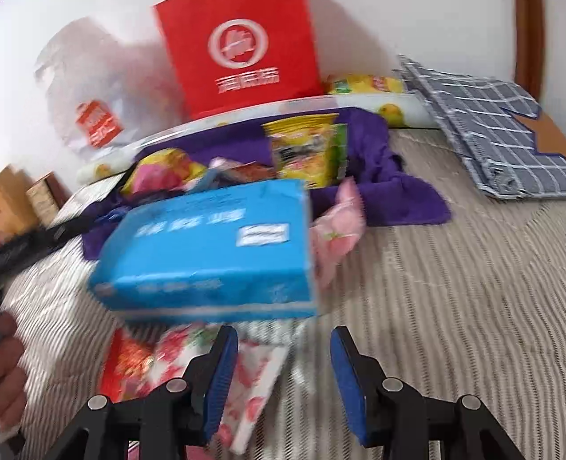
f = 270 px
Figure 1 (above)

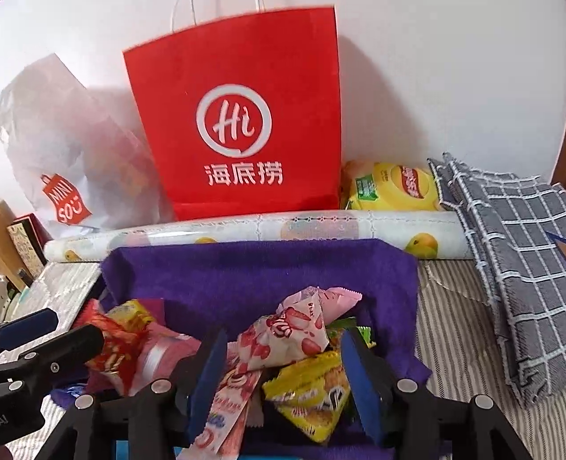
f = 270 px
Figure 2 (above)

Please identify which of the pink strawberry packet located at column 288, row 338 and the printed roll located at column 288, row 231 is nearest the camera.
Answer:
The pink strawberry packet
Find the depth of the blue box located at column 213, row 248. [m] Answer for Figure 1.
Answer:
Approximately 0.150 m
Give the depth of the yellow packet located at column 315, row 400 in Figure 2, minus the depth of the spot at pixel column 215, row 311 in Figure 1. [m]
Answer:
-0.037 m
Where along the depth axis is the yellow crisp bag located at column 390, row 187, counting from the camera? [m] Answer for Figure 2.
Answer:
Approximately 0.348 m
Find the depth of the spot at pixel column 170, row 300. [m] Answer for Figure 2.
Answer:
Approximately 0.281 m
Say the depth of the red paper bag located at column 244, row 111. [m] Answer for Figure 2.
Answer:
Approximately 0.267 m
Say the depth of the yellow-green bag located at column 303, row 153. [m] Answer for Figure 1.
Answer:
Approximately 0.219 m
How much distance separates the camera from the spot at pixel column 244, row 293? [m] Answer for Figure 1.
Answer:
Approximately 0.149 m
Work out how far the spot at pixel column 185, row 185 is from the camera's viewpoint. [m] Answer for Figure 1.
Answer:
Approximately 0.265 m
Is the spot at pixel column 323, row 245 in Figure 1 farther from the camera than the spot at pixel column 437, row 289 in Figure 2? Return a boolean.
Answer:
False
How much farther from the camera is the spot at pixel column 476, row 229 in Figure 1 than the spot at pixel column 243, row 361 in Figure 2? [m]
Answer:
0.027 m
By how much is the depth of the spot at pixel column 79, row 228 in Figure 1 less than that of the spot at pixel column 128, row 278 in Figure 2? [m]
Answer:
0.130 m
